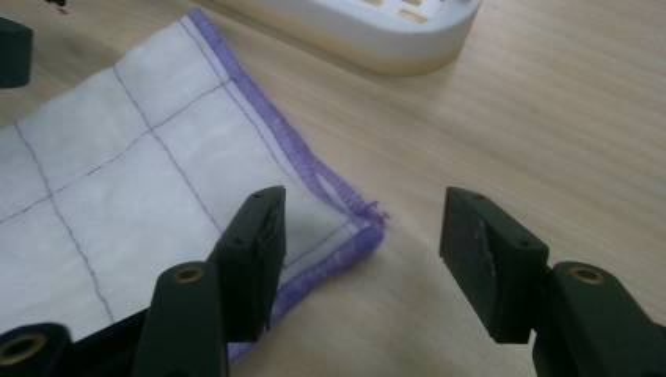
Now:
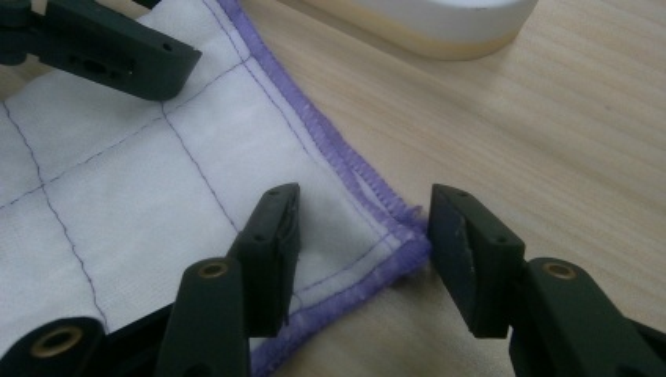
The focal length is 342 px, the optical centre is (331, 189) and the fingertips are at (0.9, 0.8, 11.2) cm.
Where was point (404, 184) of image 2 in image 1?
[363, 183]
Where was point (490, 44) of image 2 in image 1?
[434, 62]
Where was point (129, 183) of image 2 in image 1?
[127, 187]
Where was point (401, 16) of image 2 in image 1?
[357, 40]
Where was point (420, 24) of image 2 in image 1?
[372, 46]
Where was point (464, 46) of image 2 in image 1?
[411, 63]
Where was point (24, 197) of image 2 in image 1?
[34, 205]
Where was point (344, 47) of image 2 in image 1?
[311, 68]
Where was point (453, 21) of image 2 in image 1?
[398, 44]
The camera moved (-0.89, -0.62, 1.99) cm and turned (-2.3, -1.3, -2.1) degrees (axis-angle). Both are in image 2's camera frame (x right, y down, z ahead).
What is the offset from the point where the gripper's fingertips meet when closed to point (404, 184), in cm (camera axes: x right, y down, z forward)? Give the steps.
In image 1: (363, 183)
Lens distortion: small
With the camera's turn undone = (363, 183) rotated by (2.3, 1.3, 2.1) degrees = (371, 171)
Shift in x = 371 - 404 = -33 px
Pixels from centre = 371 - 331 = 40 px
Depth = (focal length * move right - pixels from centre * move ahead) / shift = (342 * (-0.89) - 40 * 1.99) / (-33) = (-304.38 - 79.6) / (-33) = -383.98 / (-33) = 11.6 cm
Right of the camera = (x - centre x) * depth / focal length = (404 - 331) * 11.6 / 342 = 2.5 cm
Down from the camera = (y - centre y) * depth / focal length = (184 - 189) * 11.6 / 342 = -0.2 cm
Offset = (right, down, depth) - fingertips = (2.5, -0.2, 11.6) - (0.9, 0.8, 11.2) = (1.6, -1.0, 0.4) cm
Between the fingers? maybe
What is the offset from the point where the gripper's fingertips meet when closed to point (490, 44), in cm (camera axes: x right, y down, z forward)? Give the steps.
In image 1: (434, 62)
Lens distortion: small
With the camera's turn undone = (434, 62) rotated by (2.3, 1.3, 2.1) degrees = (449, 49)
Shift in x = 449 - 490 = -41 px
Pixels from centre = 449 - 331 = 118 px
Depth = (focal length * move right - pixels from centre * move ahead) / shift = (342 * (-0.89) - 118 * 1.99) / (-41) = (-304.38 - 234.82) / (-41) = -539.2 / (-41) = 13.2 cm
Right of the camera = (x - centre x) * depth / focal length = (490 - 331) * 13.2 / 342 = 6.1 cm
Down from the camera = (y - centre y) * depth / focal length = (44 - 189) * 13.2 / 342 = -5.6 cm
Offset = (right, down, depth) - fingertips = (6.1, -5.6, 13.2) - (0.9, 0.8, 11.2) = (5.2, -6.4, 2.0) cm
Between the fingers? no
